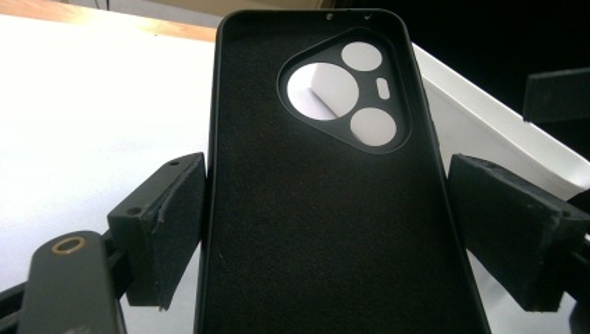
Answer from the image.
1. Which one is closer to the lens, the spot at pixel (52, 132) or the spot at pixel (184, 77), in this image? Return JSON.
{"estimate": "spot at pixel (52, 132)"}
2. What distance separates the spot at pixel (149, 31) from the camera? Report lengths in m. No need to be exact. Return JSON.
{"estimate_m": 0.39}
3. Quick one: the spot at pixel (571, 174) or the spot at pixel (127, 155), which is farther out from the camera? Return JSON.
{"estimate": "spot at pixel (571, 174)"}
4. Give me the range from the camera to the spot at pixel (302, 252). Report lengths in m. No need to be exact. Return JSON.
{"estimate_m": 0.08}
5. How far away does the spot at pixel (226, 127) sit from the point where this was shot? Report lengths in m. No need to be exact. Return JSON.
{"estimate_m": 0.10}
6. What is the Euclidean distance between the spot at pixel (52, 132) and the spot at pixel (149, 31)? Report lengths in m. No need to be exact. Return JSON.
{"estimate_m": 0.25}
